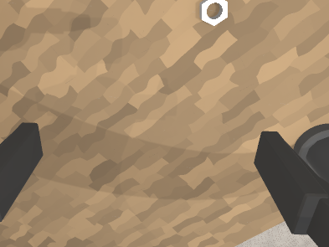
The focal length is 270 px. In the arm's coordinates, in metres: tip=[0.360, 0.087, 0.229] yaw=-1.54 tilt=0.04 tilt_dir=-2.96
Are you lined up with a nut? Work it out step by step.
Nut: pixel (220, 13)
Spot straight below the gripper: (151, 16)
Offset right in the picture ≈ 0.088 m
Offset up in the picture ≈ 0.008 m
Picture right, in the arm's axes = (cos(yaw), sin(yaw)) = (cos(-1.54), sin(-1.54)) = (0.031, -1.000)
Picture up, in the arm's axes = (-sin(yaw), cos(yaw)) = (1.000, 0.031)
Move = offset right × picture right + offset up × picture up = 0.088 × (0.031, -1.000) + 0.008 × (1.000, 0.031) = (0.011, -0.088) m
New position = tip + move = (0.360, 0.087) + (0.011, -0.088) = (0.371, -0.001) m
Length of the move = √(0.011² + (-0.088)²) = 0.089 m
Lined up (within 0.02 m)? 0.089 ≥ 0.02, so no
